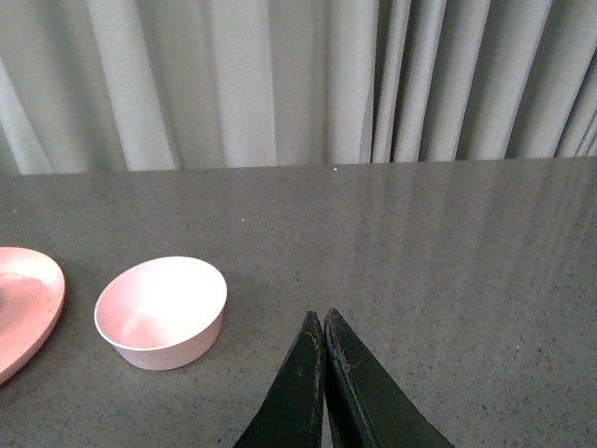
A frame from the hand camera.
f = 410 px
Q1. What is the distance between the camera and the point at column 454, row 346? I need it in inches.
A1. roughly 15.5 inches

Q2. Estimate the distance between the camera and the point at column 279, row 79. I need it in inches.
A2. roughly 25.8 inches

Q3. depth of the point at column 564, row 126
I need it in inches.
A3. roughly 28.3 inches

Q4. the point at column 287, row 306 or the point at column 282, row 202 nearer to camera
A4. the point at column 287, row 306

